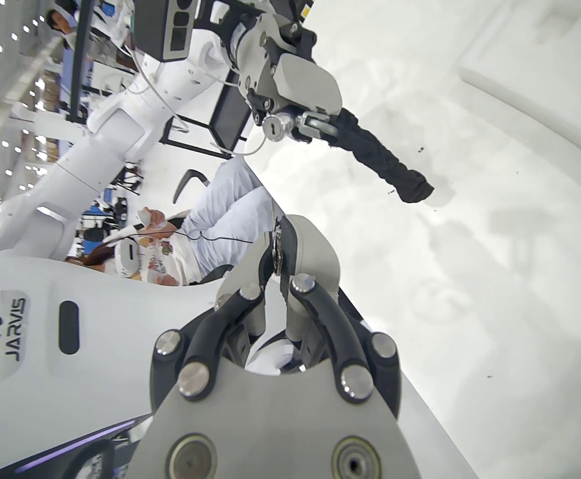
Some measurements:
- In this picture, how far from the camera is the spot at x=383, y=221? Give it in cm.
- The depth is 40.6 cm.
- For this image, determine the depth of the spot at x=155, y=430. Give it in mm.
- It's 49 mm away.
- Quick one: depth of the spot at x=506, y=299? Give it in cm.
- It's about 28.2 cm away.
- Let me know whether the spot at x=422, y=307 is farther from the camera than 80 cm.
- No.
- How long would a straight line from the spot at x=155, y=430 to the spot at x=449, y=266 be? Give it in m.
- Straight line: 0.408 m.
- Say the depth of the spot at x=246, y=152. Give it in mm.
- It's roughly 713 mm from the lens.
